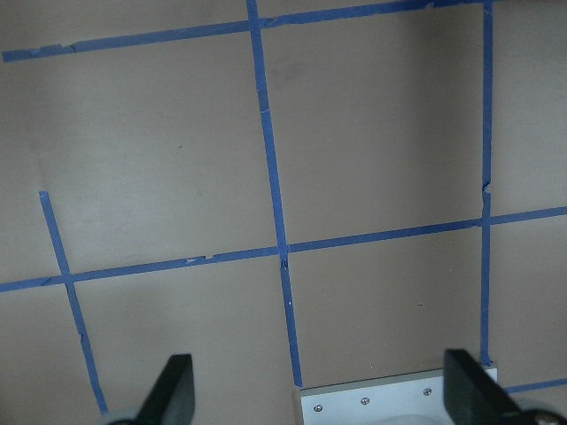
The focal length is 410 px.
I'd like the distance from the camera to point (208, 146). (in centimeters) 43.1
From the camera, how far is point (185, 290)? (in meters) 0.473
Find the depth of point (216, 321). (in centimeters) 48.6
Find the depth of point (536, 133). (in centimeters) 44.8
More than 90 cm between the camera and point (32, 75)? No
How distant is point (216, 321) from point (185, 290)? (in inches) 2.1
